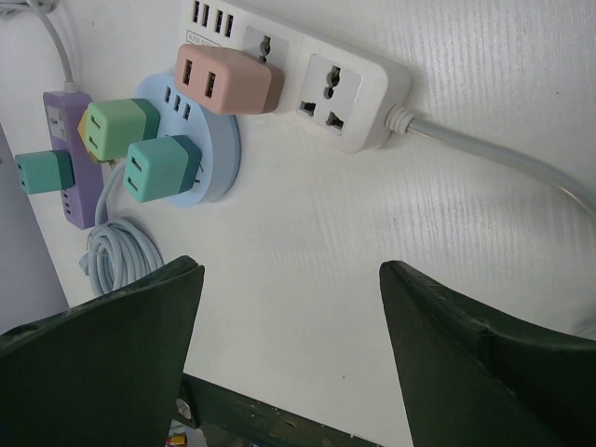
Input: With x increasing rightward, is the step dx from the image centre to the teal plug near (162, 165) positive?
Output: No
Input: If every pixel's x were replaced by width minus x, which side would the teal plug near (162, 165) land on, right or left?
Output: Right
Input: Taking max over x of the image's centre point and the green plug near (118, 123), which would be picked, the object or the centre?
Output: The centre
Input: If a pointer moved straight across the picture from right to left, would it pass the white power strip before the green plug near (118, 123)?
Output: Yes
